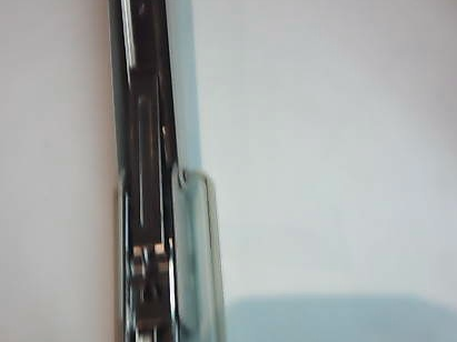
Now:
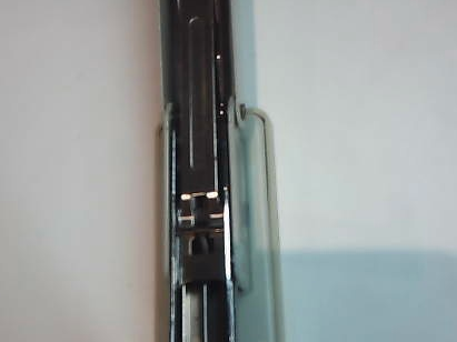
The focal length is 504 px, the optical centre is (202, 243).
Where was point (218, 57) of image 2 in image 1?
[163, 130]
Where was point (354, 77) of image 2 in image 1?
[281, 143]
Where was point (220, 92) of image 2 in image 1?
[165, 160]
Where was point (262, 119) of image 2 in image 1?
[205, 179]
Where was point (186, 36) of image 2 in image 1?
[135, 112]
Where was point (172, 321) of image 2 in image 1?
out of view
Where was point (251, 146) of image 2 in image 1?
[196, 202]
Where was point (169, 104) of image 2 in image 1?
[123, 171]
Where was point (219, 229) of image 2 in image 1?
[165, 276]
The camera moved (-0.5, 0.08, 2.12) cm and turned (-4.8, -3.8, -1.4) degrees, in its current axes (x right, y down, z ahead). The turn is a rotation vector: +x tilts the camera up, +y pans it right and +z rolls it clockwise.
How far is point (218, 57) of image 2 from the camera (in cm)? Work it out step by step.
Same point in image 1: (163, 130)
Lens distortion: small
Without the rotation = (163, 130) rotated by (4.8, 3.8, 1.4) degrees = (199, 85)
Disparity in y = 85 - 57 = 28 px
Pixels from centre = 85 - 243 = -158 px
Depth = (focal length · move down - pixels from centre · move ahead) / disparity = (504 · 0.08 - (-158) · 2.12) / 28 = (40.32 - (-334.96)) / 28 = 375.28 / 28 = 13.4 cm
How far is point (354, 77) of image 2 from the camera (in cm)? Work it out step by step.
Same point in image 1: (281, 143)
Lens distortion: small
Without the rotation = (281, 143) rotated by (4.8, 3.8, 1.4) degrees = (321, 99)
Disparity in x = 321 - 354 = -33 px
Pixels from centre = 321 - 202 = 119 px
Depth = (focal length · move right - pixels from centre · move ahead) / disparity = (504 · (-0.5) - 119 · 2.12) / (-33) = (-252 - 252.28) / (-33) = -504.28 / (-33) = 15.3 cm
